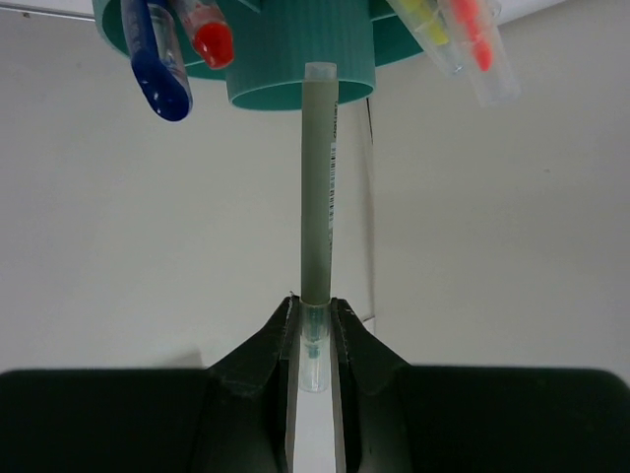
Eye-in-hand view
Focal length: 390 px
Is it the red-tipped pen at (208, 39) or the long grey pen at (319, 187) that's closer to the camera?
The nearer one is the red-tipped pen.
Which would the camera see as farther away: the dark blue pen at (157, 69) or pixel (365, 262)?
Looks like pixel (365, 262).
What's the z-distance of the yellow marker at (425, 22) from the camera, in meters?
Looks like 0.138 meters.
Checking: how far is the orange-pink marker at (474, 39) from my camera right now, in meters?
Maybe 0.124 meters.
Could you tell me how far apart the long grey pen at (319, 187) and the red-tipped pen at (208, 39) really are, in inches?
The distance is about 1.9 inches.
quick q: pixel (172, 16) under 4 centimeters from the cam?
nope
